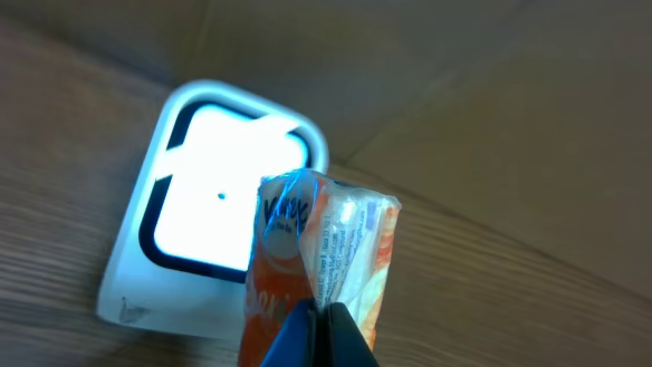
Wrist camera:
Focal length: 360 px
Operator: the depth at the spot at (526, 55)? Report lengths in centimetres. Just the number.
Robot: 20.8
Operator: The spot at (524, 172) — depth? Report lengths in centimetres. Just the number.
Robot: 29.8
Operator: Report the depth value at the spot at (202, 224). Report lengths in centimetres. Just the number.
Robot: 17.2
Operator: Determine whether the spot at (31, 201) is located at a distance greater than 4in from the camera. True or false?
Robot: true
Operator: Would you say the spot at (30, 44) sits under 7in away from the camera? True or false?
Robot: false
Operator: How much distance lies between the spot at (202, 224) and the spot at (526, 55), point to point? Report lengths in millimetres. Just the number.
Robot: 201
